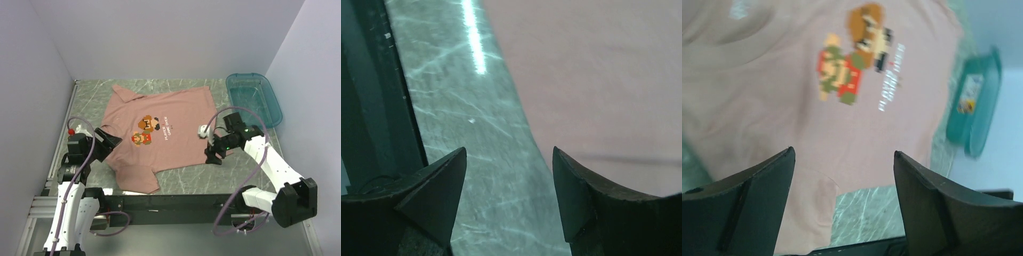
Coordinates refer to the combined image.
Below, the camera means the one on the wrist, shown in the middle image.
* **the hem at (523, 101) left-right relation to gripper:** right
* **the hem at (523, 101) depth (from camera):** 0.251 m
